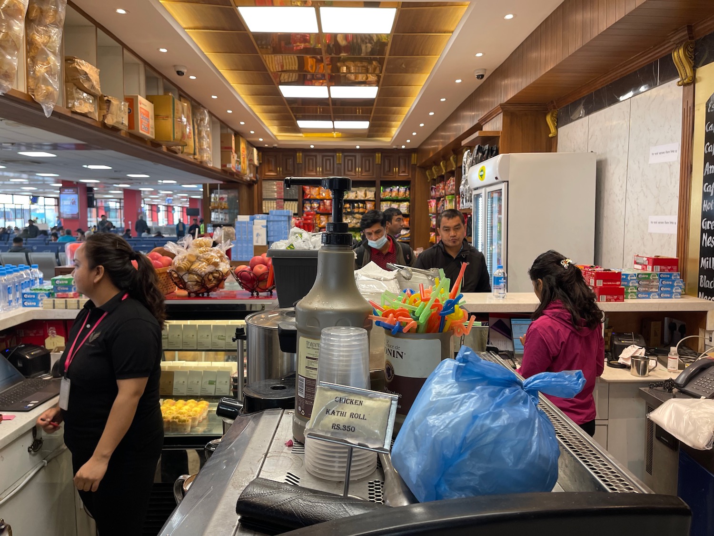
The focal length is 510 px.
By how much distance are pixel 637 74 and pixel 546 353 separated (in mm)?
2879

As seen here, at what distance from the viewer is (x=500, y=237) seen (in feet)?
16.5

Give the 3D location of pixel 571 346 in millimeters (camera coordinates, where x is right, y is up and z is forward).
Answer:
(1012, -367, 2422)

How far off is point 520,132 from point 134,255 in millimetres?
4606

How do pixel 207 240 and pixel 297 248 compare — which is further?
pixel 207 240

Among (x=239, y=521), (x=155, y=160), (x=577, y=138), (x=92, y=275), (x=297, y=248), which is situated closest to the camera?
(x=239, y=521)

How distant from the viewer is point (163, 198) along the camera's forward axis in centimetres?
2620

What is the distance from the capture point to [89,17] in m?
4.09

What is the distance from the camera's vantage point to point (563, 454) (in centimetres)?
83

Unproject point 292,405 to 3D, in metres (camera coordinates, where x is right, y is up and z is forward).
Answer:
(-0.14, -0.29, 1.07)

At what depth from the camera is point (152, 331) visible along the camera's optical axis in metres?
2.16

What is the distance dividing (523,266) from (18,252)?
34.0 ft

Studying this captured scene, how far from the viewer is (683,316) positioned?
3.45m

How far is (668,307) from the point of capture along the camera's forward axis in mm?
3283

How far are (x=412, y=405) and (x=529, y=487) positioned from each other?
0.22m

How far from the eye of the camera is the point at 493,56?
17.1 feet

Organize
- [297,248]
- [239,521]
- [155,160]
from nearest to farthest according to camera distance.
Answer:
1. [239,521]
2. [297,248]
3. [155,160]

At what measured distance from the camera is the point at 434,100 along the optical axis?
7.09 meters

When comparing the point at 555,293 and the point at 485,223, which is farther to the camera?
the point at 485,223

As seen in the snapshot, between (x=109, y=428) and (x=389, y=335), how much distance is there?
1.61 meters

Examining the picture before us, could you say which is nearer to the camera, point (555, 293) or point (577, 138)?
point (555, 293)

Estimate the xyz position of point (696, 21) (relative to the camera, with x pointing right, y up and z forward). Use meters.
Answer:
(2.18, 1.58, 3.31)

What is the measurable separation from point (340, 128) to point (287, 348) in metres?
9.53
